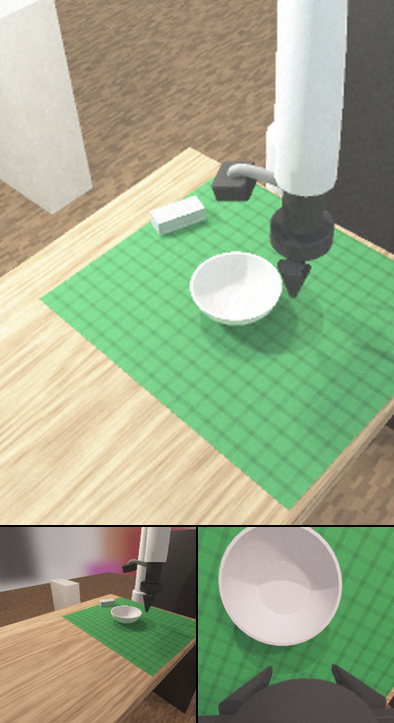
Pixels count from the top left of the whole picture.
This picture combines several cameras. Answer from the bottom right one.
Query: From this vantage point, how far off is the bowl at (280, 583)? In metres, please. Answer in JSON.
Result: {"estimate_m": 0.17}
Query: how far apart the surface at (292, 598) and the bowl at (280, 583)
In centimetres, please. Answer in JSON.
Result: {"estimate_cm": 2}
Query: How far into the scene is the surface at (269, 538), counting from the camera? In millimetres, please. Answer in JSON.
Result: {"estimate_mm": 146}
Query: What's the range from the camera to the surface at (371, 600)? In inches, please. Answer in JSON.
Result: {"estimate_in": 7}
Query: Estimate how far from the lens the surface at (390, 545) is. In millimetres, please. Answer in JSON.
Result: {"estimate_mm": 166}
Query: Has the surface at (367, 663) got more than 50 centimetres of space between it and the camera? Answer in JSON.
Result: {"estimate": false}
